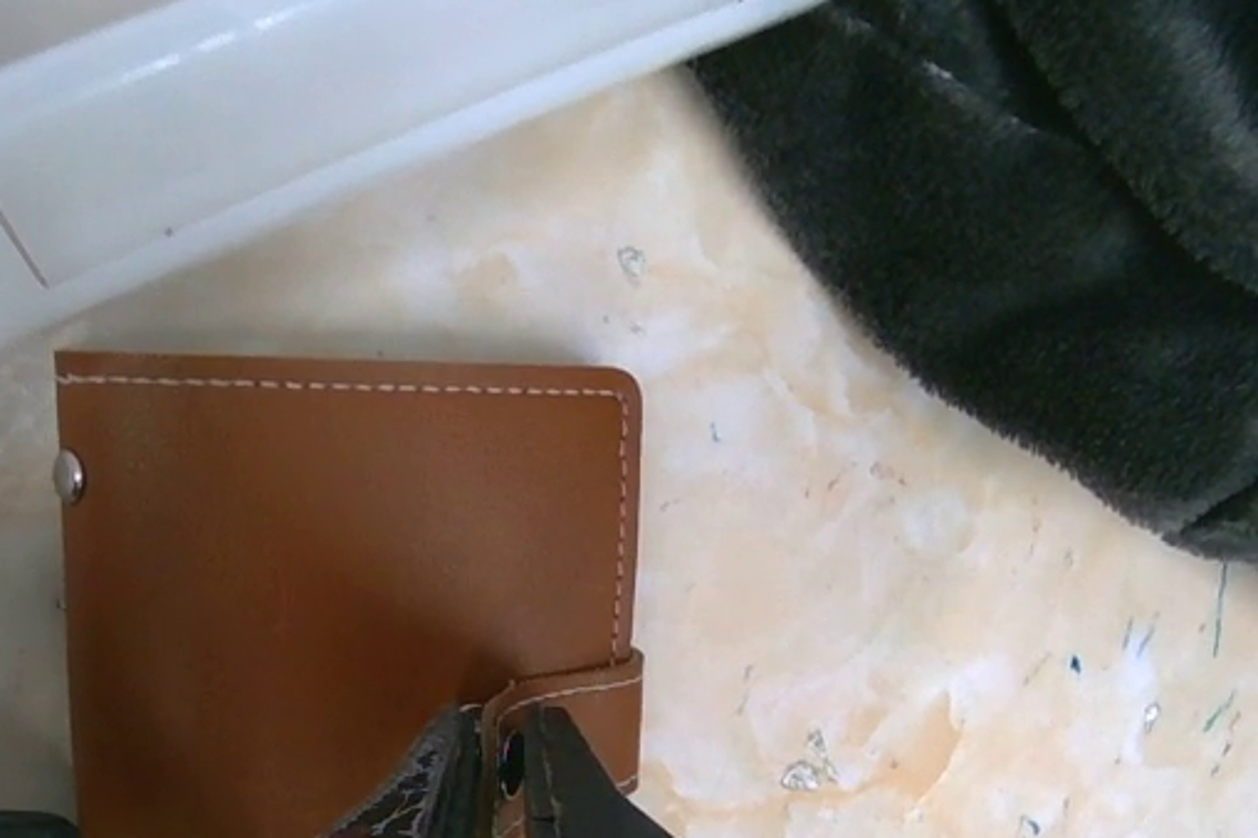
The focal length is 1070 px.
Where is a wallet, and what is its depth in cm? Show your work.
Pixel: (352, 525)
Edges: (70, 695), (638, 712)
Size in pixels = √((638 − 70)² + (712 − 695)²) = 568 px
True size ≈ 8.0 cm
Depth = focal length × true size ÷ size in pixels = 1070 × 8.0 ÷ 568 = 15.1 cm
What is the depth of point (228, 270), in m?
0.146
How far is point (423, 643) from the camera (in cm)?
15.0
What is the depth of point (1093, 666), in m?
0.213
